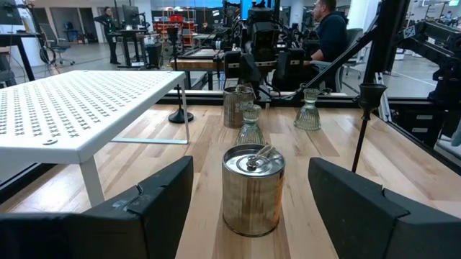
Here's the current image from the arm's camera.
(1) Check whether the width of the metal tin is under 40 mm.
Solution: No
(2) What is the true length of the metal tin, not its size in pixels in millimeters?
Solution: 113 mm
